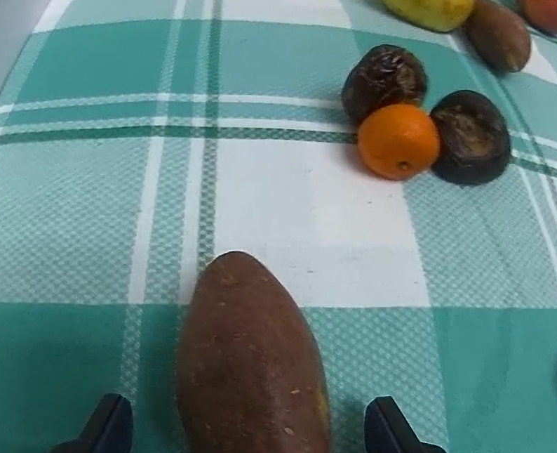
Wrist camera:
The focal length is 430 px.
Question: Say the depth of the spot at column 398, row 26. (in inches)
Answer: 10.1 inches

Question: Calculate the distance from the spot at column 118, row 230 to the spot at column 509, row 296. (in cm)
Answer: 15.2 centimetres

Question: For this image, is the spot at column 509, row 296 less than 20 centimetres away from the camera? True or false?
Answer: true

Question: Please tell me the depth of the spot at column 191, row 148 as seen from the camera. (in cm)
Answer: 17.5 centimetres

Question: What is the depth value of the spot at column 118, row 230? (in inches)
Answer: 5.9 inches

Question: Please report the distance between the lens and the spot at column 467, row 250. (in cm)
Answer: 16.3 centimetres

